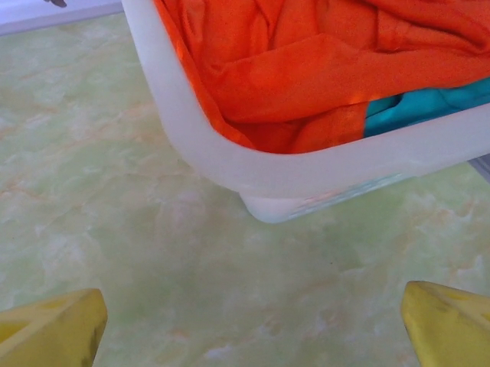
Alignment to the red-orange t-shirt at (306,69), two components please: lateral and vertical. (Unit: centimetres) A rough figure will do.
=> right 3 centimeters and up 6 centimeters
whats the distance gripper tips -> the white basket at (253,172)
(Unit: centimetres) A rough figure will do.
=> 4 centimeters
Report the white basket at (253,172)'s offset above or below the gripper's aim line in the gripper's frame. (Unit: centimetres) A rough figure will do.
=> up 4 centimeters
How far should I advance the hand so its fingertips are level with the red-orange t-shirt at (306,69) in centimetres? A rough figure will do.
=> 11 centimeters
